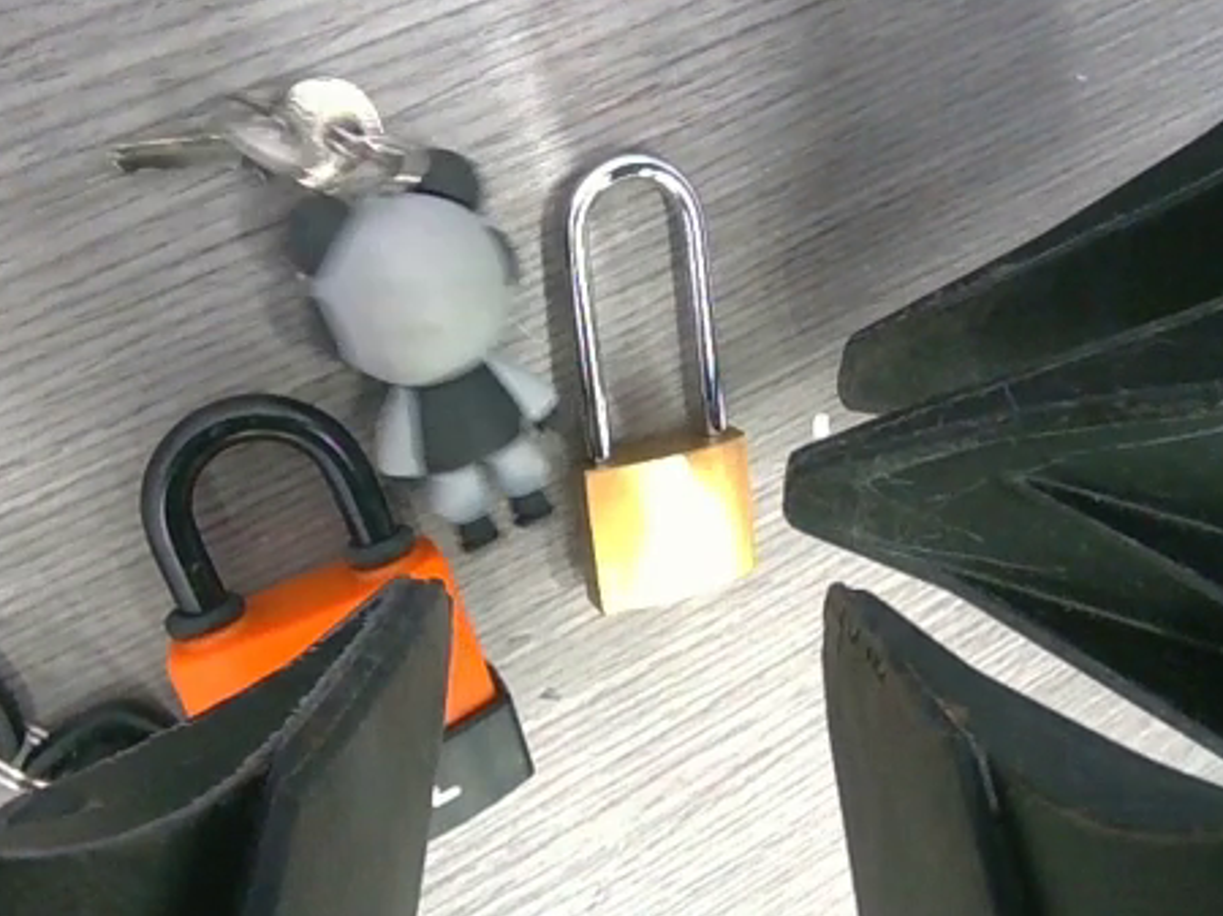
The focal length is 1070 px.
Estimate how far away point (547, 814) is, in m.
0.203
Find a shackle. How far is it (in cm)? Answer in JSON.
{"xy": [621, 169], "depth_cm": 16.5}
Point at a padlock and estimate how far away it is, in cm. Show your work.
Location: (669, 498)
Endpoints: (641, 157), (676, 598)
Size in pixels = √((676 - 641)² + (598 - 157)²) = 442 px
Real size ≈ 7.3 cm
Distance = focal length × real size / size in pixels = 1070 × 7.3 / 442 = 17.7 cm
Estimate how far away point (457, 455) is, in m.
0.158
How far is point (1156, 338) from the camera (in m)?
0.115
